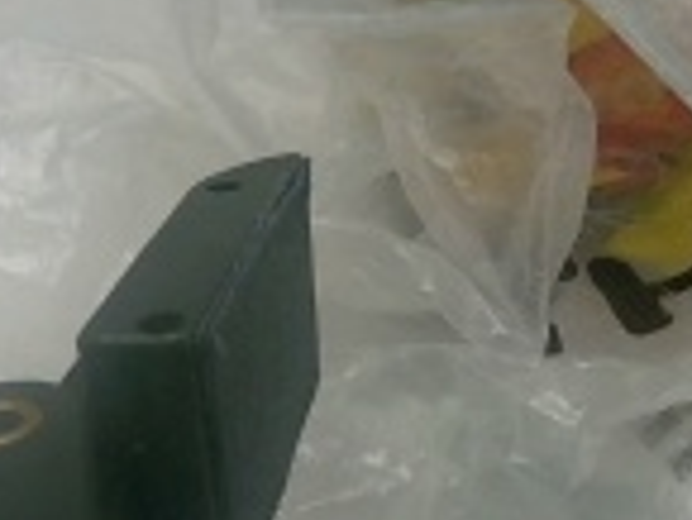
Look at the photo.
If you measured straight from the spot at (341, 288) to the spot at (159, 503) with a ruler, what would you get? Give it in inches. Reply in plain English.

About 3.4 inches, straight-line.

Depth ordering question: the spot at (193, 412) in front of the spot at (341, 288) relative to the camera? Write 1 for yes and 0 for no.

1

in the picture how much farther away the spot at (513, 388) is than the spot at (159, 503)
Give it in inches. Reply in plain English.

Looks like 3.0 inches.

